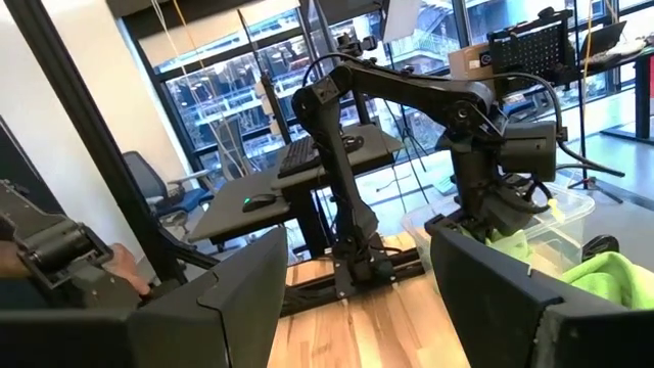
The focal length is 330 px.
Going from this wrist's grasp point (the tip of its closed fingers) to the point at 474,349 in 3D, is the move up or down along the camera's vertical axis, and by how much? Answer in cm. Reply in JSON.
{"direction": "down", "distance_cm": 2.2}

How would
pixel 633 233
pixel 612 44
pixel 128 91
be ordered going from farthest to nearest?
pixel 128 91, pixel 612 44, pixel 633 233

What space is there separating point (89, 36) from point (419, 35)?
320.7 centimetres

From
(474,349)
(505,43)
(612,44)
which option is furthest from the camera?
(612,44)

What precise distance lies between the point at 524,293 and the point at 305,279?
2.508 ft

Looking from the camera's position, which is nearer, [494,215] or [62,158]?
[494,215]

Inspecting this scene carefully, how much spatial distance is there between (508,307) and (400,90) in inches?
17.67

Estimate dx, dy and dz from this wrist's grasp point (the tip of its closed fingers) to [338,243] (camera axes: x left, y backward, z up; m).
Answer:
(0.000, -0.551, -0.101)

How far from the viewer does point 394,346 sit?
1.771 feet

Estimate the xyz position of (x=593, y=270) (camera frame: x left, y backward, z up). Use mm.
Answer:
(-398, -502, -133)

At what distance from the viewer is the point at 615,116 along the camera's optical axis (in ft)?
10.563

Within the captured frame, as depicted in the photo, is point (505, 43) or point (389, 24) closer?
point (505, 43)

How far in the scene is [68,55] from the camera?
0.519 m

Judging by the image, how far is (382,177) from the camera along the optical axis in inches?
145.23

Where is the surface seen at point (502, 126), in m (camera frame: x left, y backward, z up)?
(-0.218, -0.426, 0.074)

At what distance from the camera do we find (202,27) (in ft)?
10.874

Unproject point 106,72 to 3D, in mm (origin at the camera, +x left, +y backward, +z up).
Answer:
(2171, -3138, 1069)

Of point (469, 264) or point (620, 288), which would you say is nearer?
point (469, 264)

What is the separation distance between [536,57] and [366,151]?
63.15 inches

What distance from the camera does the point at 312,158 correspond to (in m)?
1.106

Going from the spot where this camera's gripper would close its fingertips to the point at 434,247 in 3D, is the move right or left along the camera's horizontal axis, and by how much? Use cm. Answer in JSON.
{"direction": "right", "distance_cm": 2.1}

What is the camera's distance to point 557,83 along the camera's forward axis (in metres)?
2.093

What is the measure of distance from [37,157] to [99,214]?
71.7cm

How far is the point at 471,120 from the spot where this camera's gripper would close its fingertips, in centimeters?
37.3

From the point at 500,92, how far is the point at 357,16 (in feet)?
6.022

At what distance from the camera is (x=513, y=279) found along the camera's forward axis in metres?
0.069

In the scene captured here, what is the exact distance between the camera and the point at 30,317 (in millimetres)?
35
